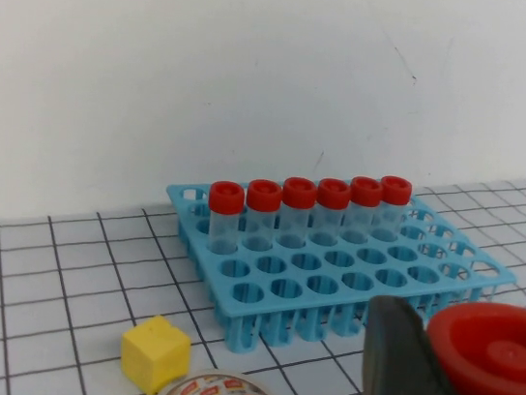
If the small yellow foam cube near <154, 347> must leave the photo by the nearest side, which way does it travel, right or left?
left
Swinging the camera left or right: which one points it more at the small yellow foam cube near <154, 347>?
left
